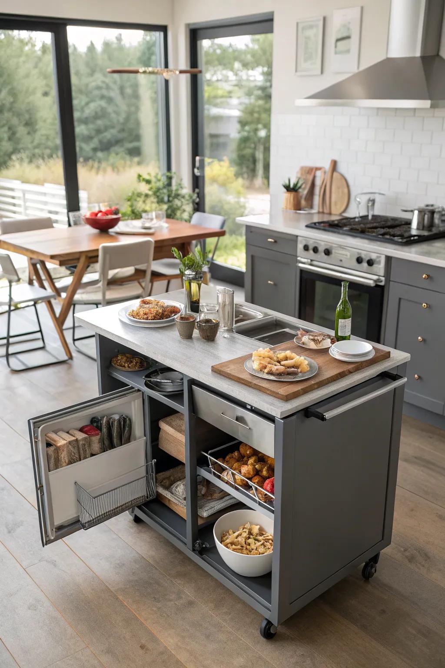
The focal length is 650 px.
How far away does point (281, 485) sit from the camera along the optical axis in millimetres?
2172

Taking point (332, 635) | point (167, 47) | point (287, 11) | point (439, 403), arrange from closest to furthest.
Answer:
point (332, 635) → point (439, 403) → point (287, 11) → point (167, 47)

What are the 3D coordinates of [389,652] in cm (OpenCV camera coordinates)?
(61, 116, 237)

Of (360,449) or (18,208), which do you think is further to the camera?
(18,208)

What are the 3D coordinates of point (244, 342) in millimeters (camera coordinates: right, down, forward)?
(89, 33, 2705)

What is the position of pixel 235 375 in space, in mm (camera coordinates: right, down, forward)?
(45, 147, 2293)

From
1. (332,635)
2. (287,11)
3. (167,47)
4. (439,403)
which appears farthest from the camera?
(167,47)

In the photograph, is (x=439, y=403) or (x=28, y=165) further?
(x=28, y=165)

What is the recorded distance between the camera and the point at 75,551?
295 centimetres

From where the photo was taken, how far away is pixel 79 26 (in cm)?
625

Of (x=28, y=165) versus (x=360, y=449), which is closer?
(x=360, y=449)

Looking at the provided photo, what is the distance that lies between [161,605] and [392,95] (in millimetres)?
3257

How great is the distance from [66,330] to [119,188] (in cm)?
195

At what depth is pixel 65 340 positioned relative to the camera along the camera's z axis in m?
5.13

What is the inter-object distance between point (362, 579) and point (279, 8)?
4725 mm

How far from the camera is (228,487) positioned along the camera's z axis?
2527mm

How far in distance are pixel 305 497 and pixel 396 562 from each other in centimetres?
84

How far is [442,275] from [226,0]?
3872mm

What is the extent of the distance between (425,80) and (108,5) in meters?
3.64

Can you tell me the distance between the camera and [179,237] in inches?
211

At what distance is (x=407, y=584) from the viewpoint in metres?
2.72

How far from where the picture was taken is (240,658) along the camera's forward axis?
234 centimetres

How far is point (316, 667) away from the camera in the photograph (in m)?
2.30
